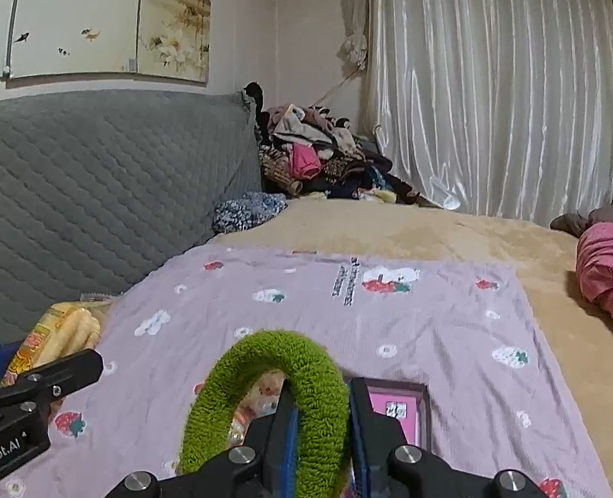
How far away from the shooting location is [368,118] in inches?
97.28

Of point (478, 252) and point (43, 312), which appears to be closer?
point (43, 312)

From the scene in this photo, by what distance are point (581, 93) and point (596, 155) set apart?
1.794 ft

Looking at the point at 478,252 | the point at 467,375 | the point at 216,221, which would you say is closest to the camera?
the point at 467,375

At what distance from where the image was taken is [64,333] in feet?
0.46

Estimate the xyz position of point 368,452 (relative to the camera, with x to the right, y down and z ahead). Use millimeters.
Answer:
(15, 49, 71)

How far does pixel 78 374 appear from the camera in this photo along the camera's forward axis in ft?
0.44

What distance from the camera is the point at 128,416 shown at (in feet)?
1.42

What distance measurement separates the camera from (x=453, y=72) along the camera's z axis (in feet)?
6.94

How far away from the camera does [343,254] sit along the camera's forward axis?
0.97 meters

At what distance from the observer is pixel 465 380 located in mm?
481

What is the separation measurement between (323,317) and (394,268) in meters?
0.31

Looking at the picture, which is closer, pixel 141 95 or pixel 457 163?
pixel 141 95

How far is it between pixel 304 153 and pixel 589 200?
2433 mm

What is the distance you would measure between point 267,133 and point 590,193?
262.7 centimetres

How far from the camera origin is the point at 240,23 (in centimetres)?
191.5

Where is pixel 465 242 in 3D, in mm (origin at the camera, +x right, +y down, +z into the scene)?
(561, -36, 1123)
